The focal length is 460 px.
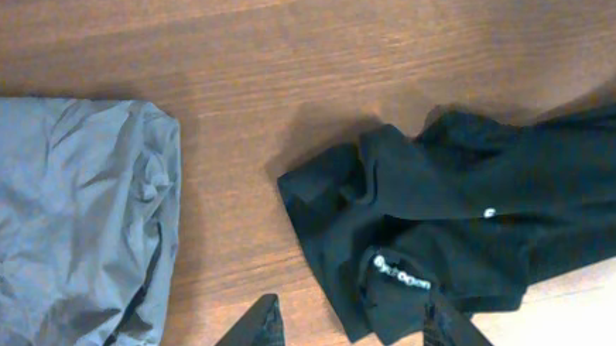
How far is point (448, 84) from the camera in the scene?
443 mm

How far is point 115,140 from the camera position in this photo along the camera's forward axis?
1.349 feet

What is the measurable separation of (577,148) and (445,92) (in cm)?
13.5

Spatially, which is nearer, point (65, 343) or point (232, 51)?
point (65, 343)

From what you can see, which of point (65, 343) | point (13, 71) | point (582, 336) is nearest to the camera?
point (65, 343)

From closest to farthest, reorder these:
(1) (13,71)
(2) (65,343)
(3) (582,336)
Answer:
(2) (65,343)
(3) (582,336)
(1) (13,71)

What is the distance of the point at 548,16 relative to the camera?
44.2cm

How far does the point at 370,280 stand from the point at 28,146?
0.316m

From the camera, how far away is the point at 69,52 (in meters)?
0.467

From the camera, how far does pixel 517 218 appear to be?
41.0 cm

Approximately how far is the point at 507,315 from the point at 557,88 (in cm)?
23.0

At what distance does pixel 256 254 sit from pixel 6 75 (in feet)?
0.976

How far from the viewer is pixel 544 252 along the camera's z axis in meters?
0.413

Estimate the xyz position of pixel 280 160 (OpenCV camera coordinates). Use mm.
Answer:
(-25, -13, 446)

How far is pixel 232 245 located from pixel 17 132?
209 millimetres

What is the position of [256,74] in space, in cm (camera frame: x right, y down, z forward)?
(-5.0, -9.7, 45.5)

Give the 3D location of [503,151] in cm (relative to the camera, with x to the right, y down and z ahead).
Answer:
(18.6, -2.0, 41.8)

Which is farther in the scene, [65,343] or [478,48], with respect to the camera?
[478,48]

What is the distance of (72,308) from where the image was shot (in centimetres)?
40.4

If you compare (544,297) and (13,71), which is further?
(13,71)

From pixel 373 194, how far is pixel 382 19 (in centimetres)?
18.5

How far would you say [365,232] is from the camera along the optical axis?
39.3cm

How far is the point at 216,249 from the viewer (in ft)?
1.455
